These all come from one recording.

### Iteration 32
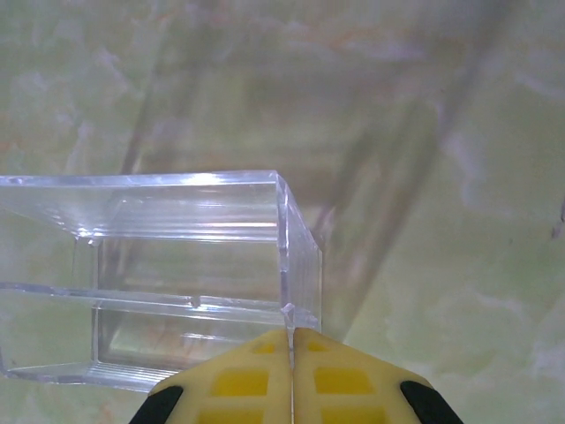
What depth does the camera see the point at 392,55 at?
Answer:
5.2 inches
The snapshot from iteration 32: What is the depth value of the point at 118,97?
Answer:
6.2 inches

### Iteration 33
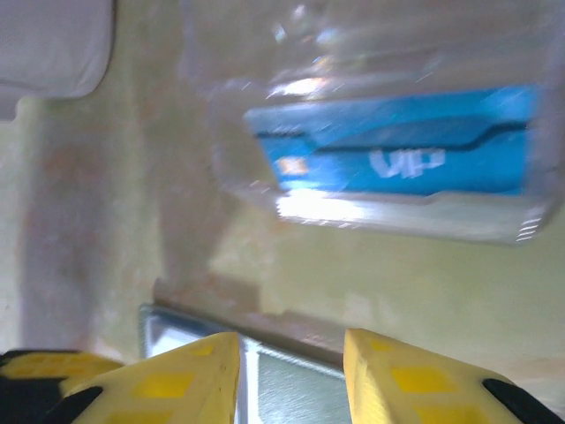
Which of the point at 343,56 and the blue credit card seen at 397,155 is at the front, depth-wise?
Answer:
the blue credit card seen at 397,155
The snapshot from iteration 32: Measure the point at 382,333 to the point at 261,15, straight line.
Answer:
5.5 inches
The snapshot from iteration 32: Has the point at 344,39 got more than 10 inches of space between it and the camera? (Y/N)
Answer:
N
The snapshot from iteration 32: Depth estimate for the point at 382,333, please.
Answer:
5.2 inches
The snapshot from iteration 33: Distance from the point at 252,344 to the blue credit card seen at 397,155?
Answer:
5.0 inches
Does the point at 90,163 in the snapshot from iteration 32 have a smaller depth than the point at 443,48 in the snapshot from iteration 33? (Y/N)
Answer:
N
